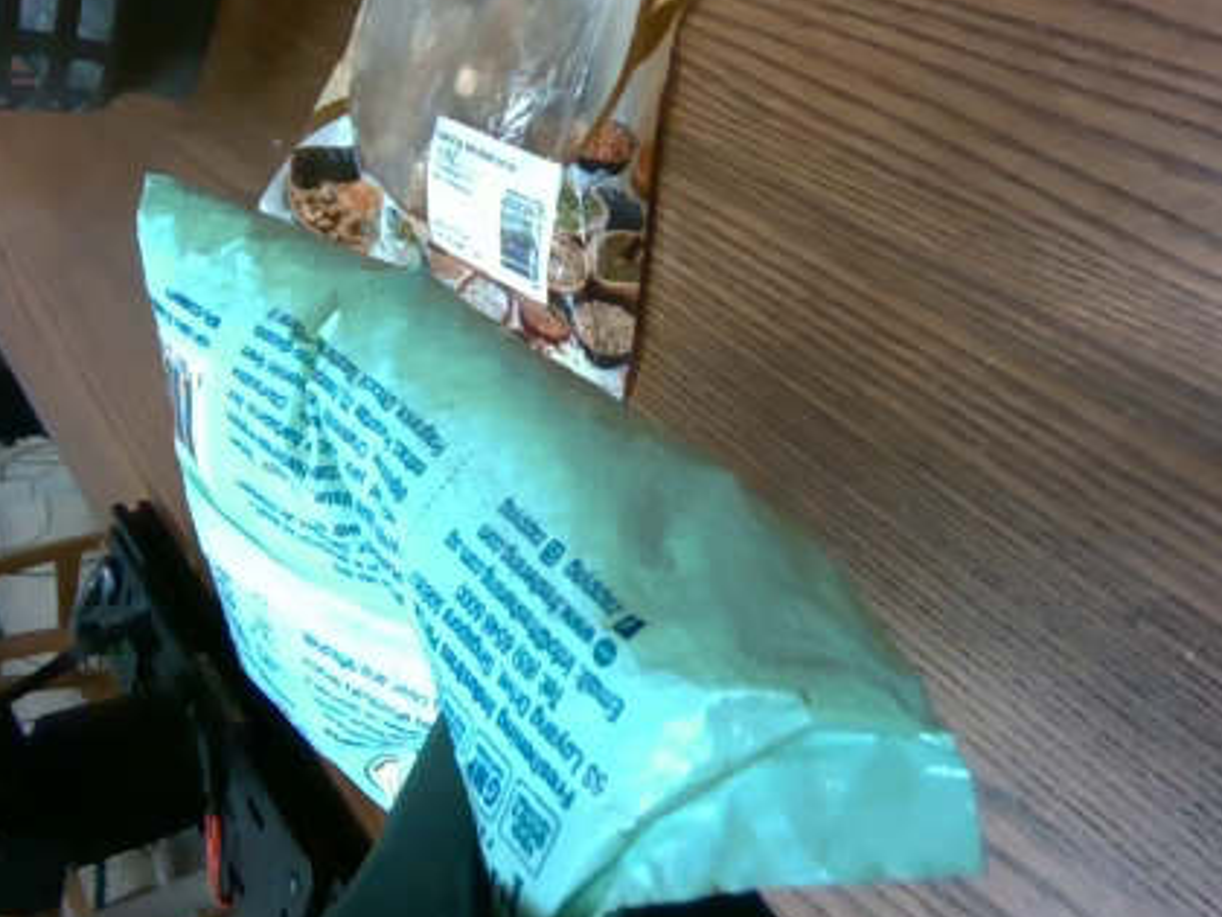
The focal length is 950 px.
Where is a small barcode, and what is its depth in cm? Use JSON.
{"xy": [519, 205], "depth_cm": 25.4}
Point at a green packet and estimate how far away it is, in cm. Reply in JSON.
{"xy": [498, 569], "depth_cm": 7.8}
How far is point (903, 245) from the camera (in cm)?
20.8
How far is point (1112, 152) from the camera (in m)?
0.178
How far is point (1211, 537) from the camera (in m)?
0.169
